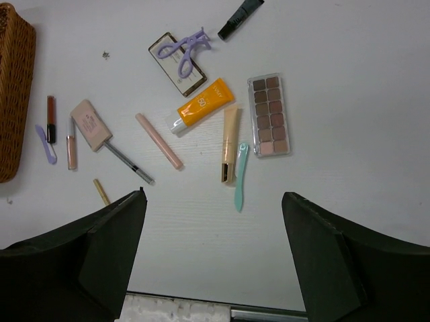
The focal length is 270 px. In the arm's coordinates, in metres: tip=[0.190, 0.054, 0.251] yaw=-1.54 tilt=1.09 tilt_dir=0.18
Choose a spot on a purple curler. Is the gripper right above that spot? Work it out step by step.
Purple curler: pixel (190, 42)
Going straight down, the gripper lands at: (263, 208)
Error right in the picture ≈ -0.109 m
Error up in the picture ≈ 0.285 m
Picture right, in the arm's axes = (cos(yaw), sin(yaw)) = (cos(-1.54), sin(-1.54)) = (0.031, -1.000)
Picture up, in the arm's axes = (-sin(yaw), cos(yaw)) = (1.000, 0.031)
Move = error right × picture right + error up × picture up = -0.109 × (0.031, -1.000) + 0.285 × (1.000, 0.031) = (0.282, 0.118) m
Goal = tip + move = (0.190, 0.054) + (0.282, 0.118) = (0.472, 0.172) m
Length of the move = √(0.282² + 0.118²) = 0.306 m
Lined up (within 0.02 m)? 0.306 ≥ 0.02, so no
